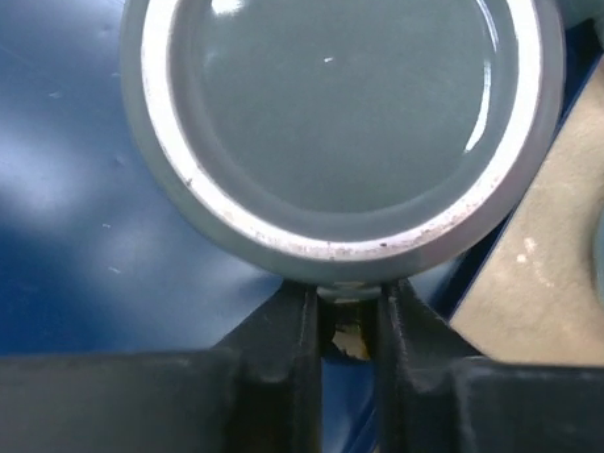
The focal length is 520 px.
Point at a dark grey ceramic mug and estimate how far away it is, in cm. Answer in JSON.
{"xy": [342, 52], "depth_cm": 9.2}
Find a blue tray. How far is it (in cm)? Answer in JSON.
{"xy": [59, 252], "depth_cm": 18.0}
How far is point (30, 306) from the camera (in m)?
0.182
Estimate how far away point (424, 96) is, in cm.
9.3
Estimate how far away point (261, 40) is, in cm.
9.1
